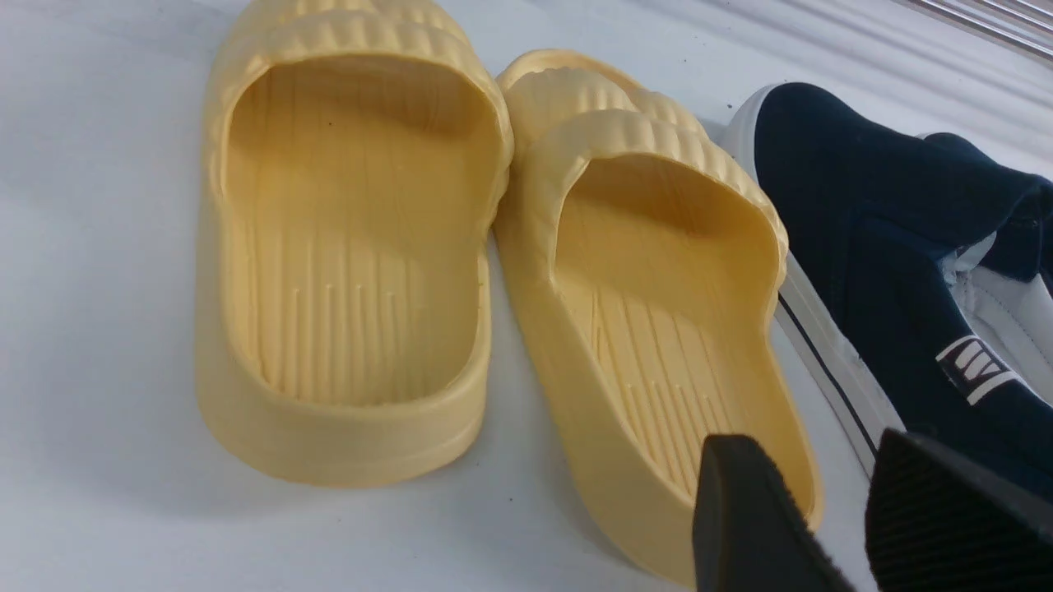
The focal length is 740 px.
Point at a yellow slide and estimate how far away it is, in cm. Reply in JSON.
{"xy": [642, 235], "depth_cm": 29.9}
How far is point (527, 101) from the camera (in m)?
0.287
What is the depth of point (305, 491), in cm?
19.8
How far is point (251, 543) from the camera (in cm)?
18.4
